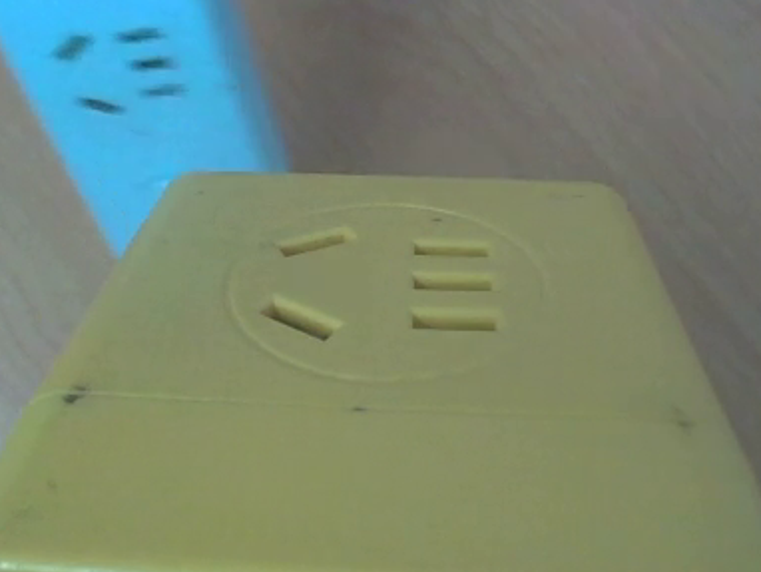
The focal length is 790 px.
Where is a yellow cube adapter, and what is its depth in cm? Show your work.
Pixel: (375, 459)
Edge pixels: (0, 456), (742, 456)
Apparent size = 742 − 0 = 742 px
Real size ≈ 5.5 cm
Depth = focal length × real size / apparent size = 790 × 5.5 / 742 = 5.9 cm
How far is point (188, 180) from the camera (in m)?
0.095
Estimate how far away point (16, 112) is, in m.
0.249
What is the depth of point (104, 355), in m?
0.066
